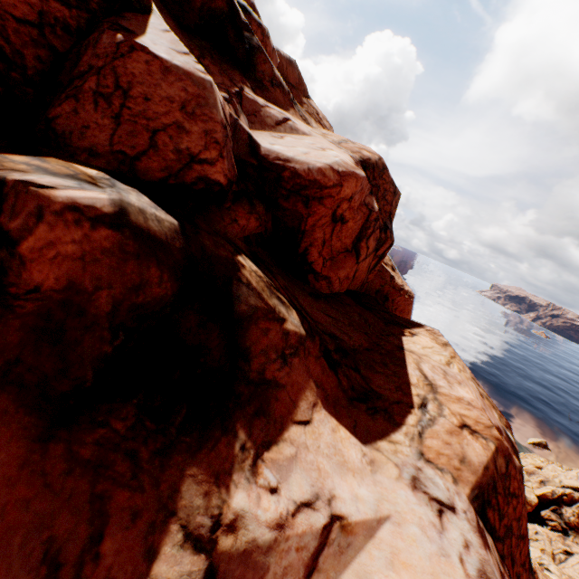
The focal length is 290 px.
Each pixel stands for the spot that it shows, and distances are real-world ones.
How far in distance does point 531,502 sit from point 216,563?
1367 inches

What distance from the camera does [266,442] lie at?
6945mm

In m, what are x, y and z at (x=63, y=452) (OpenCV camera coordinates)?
(-3.79, 2.74, 4.86)

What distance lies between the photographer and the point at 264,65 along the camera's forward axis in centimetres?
1591

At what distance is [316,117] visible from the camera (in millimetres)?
28719

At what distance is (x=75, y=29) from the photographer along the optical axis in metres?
8.70

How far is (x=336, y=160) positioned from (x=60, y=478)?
12075mm

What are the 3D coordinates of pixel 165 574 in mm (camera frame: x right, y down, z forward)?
(-1982, 4548, 4613)

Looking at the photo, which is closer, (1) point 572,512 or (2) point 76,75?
(2) point 76,75

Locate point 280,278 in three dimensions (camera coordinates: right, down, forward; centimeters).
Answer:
(-37, -44, 1124)

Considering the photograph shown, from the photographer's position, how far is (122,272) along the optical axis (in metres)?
5.79

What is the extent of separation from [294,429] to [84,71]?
11279 millimetres

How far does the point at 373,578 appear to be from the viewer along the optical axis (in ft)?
19.6

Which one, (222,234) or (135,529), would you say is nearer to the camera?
(135,529)

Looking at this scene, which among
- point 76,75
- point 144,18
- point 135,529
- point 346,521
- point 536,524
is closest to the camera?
point 135,529

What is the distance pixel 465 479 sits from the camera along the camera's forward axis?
8.28 meters

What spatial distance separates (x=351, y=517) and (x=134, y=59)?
42.1ft

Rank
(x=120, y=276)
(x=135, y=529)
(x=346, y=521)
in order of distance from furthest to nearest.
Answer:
(x=346, y=521), (x=120, y=276), (x=135, y=529)

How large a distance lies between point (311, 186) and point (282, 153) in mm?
1869

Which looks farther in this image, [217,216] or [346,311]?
[346,311]

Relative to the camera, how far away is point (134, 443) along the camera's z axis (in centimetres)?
540

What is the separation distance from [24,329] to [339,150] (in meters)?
13.8

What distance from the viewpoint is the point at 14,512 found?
4.13 metres
